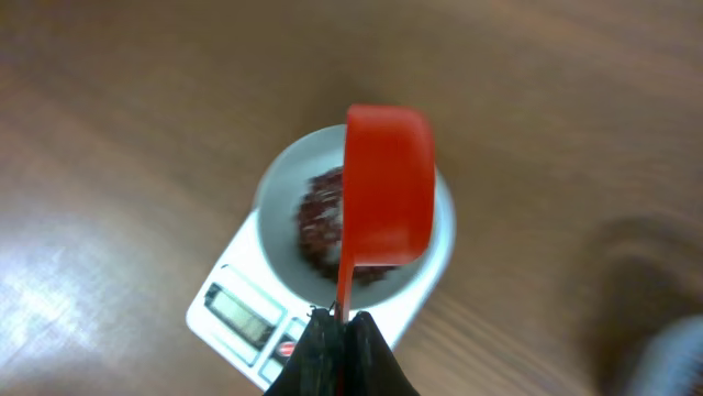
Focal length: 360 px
From the viewpoint of this photo, the spot at pixel (292, 142) is 13.3 in away.
The distance from the camera to the spot at pixel (66, 235) is 13.9 in.
From where the picture was taken, the spot at pixel (626, 253) is about 10.8 in away.
The distance from the camera to the spot at pixel (671, 178) comes out to 11.1 in.
The spot at pixel (365, 43) sits 13.8 in from the camera.
From where the picture was taken, the spot at pixel (210, 135) is about 13.9 in away.
Measured point to point, the spot at pixel (292, 142) and the spot at pixel (365, 43) are 4.8 in apart.
